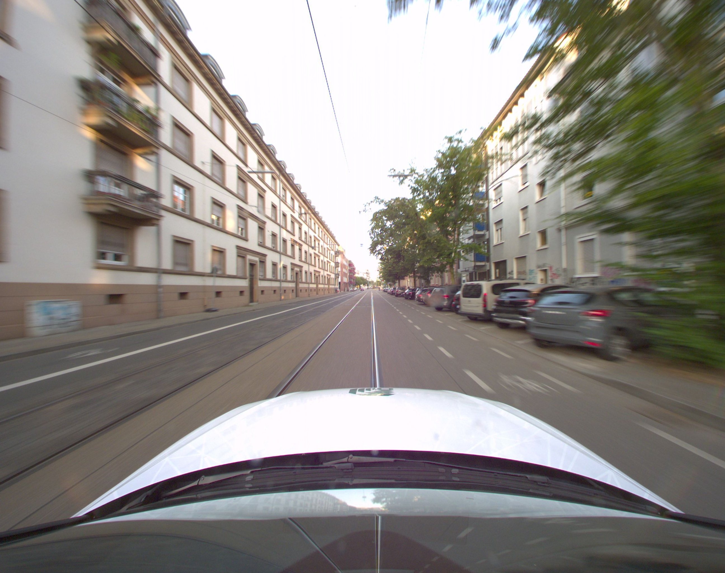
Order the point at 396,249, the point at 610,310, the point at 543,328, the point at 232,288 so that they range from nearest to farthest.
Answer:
the point at 610,310 < the point at 543,328 < the point at 232,288 < the point at 396,249

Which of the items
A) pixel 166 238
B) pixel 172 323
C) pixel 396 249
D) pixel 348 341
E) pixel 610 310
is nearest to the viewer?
pixel 610 310

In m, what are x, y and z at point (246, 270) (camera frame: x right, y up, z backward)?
(-10.20, 1.23, -22.83)

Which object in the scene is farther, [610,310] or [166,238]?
[166,238]

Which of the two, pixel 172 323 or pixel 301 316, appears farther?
pixel 301 316

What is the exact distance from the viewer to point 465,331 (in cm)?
926

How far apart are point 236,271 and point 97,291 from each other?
10850mm

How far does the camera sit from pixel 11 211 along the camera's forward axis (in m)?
7.96

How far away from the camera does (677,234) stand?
426 cm

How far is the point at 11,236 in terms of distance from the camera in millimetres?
7962

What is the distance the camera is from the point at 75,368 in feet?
17.6

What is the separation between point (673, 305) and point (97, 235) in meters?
17.1

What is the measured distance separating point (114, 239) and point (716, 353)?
58.4 ft

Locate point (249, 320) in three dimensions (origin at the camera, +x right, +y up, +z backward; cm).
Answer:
(-562, -166, -1290)

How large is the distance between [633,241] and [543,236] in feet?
46.9

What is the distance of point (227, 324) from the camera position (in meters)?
11.4

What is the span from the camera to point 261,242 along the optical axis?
26815 millimetres

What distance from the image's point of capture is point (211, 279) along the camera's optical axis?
17899 mm

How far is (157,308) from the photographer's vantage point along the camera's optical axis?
43.6 ft

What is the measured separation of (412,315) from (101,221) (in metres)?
14.0

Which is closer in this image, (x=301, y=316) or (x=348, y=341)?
(x=348, y=341)

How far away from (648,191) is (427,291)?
55.9 feet

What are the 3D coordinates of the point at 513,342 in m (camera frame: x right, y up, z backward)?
(4.00, -1.56, -7.45)
